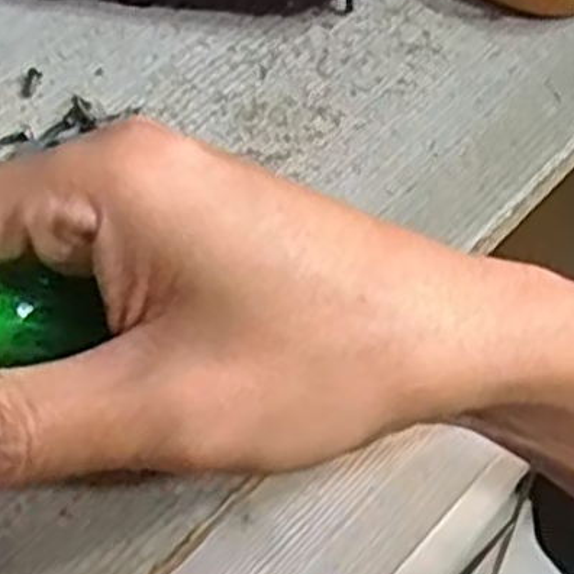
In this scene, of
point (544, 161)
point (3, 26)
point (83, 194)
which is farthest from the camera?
point (3, 26)

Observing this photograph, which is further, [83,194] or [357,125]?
[357,125]

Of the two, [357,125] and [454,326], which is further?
[357,125]

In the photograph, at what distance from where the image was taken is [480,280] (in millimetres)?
240

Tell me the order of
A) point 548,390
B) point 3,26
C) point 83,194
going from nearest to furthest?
point 83,194 < point 548,390 < point 3,26

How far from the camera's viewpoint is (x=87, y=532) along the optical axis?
271 mm

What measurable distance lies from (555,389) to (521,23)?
0.14 meters

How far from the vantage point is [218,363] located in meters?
0.22

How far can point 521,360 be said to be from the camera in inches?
9.42

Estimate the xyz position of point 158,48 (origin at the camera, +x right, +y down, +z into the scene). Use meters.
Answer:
(-0.042, -0.078, 0.338)

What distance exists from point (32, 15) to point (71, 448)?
183 mm

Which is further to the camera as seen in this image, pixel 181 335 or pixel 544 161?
pixel 544 161

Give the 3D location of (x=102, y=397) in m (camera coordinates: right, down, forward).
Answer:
(-0.036, 0.021, 0.215)

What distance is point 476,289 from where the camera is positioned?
0.24 metres

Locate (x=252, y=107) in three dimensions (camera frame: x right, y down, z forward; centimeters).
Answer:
(-1.1, -5.6, 32.5)

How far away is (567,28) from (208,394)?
187 millimetres

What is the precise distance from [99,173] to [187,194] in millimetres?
18

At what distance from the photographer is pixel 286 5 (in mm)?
340

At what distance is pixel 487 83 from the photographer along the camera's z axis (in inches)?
12.67

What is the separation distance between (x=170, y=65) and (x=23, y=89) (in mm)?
46

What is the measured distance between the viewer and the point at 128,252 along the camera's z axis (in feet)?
0.71

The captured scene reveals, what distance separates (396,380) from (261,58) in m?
0.14

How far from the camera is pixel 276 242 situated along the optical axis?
22.0 centimetres
